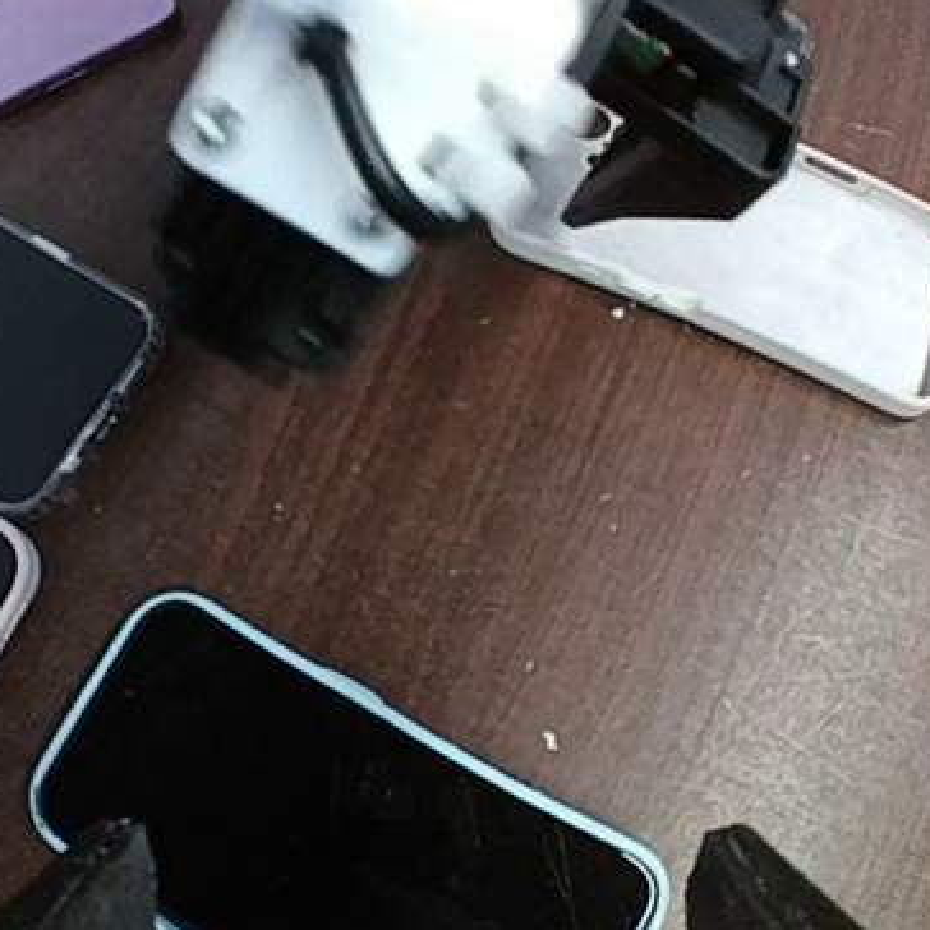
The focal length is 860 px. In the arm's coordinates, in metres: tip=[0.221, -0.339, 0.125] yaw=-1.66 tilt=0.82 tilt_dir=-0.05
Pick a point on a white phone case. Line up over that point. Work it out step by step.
White phone case: pixel (24, 583)
Where the gripper would land: (437, 826)
Offset right in the picture ≈ -0.111 m
Offset up in the picture ≈ 0.057 m
Picture right, in the arm's axes = (cos(yaw), sin(yaw)) = (cos(-1.66), sin(-1.66)) = (-0.089, -0.996)
Picture up, in the arm's axes = (-sin(yaw), cos(yaw)) = (0.996, -0.089)
Move = offset right × picture right + offset up × picture up = -0.111 × (-0.089, -0.996) + 0.057 × (0.996, -0.089) = (0.067, 0.105) m
New position = tip + move = (0.221, -0.339) + (0.067, 0.105) = (0.288, -0.234) m
Distance to move = √(0.067² + 0.105²) = 0.125 m
Lined up before the move (within 0.02 m)? 0.125 ≥ 0.02, so no
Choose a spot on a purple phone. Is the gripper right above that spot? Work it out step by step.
Purple phone: pixel (29, 37)
Where the gripper would land: (437, 826)
Offset right in the picture ≈ -0.157 m
Offset up in the picture ≈ 0.266 m
Picture right, in the arm's axes = (cos(yaw), sin(yaw)) = (cos(-1.66), sin(-1.66)) = (-0.089, -0.996)
Picture up, in the arm's axes = (-sin(yaw), cos(yaw)) = (0.996, -0.089)
Move = offset right × picture right + offset up × picture up = -0.157 × (-0.089, -0.996) + 0.266 × (0.996, -0.089) = (0.279, 0.133) m
New position = tip + move = (0.221, -0.339) + (0.279, 0.133) = (0.500, -0.206) m
Distance to move = √(0.279² + 0.133²) = 0.309 m
Lined up (within 0.02 m)? 0.309 ≥ 0.02, so no
